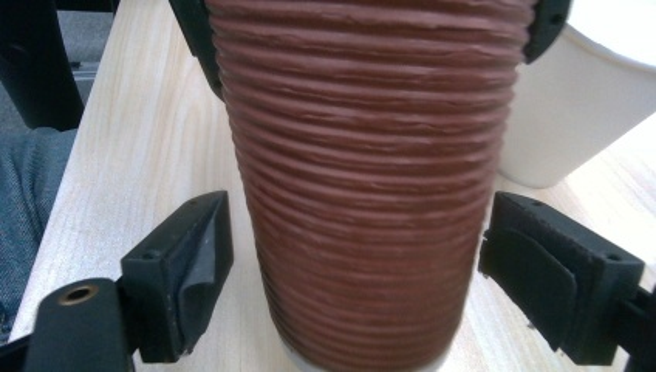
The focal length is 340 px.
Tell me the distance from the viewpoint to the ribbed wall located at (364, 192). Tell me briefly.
In camera coordinates, the ribbed wall located at (364, 192) has a depth of 5.4 centimetres.
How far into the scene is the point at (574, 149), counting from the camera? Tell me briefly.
The point at (574, 149) has a depth from the camera of 17.4 centimetres.
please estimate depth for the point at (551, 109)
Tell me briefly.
The z-distance from the camera to the point at (551, 109) is 16.5 centimetres.
